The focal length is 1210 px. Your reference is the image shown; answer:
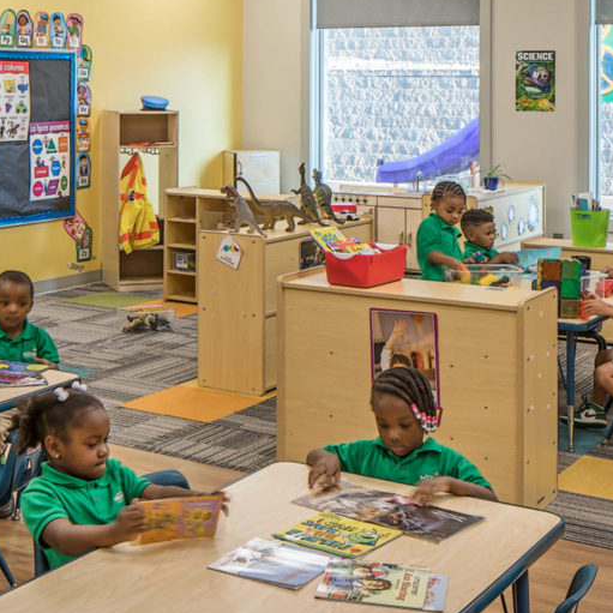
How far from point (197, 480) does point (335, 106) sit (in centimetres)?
676

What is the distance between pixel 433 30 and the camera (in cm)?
1089

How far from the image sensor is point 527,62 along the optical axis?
10308 millimetres

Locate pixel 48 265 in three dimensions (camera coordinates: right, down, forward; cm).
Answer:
(-210, -33, 972)

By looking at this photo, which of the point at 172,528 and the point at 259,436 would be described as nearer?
the point at 172,528

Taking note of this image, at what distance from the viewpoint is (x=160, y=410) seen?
6.54 meters

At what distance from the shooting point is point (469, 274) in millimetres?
5819

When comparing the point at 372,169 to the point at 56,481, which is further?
the point at 372,169

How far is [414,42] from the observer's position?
11024 mm

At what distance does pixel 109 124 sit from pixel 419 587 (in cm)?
781

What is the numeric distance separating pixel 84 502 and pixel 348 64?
8.96 m

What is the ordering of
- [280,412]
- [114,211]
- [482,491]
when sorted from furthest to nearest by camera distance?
[114,211] > [280,412] > [482,491]

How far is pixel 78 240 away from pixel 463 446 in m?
5.75

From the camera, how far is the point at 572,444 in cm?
606

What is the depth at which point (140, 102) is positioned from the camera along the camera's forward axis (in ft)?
34.3

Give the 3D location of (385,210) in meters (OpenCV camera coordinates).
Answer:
(0.66, -0.81, 10.21)

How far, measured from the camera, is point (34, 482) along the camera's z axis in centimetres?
293

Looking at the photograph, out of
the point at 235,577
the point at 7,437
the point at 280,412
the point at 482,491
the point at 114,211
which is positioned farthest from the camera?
the point at 114,211

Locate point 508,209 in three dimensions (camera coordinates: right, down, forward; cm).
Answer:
(158, -77, 957)

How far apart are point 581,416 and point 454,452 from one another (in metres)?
3.23

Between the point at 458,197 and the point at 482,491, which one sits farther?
the point at 458,197

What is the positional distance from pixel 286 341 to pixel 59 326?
3564 mm

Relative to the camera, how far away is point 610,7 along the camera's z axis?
9968 millimetres
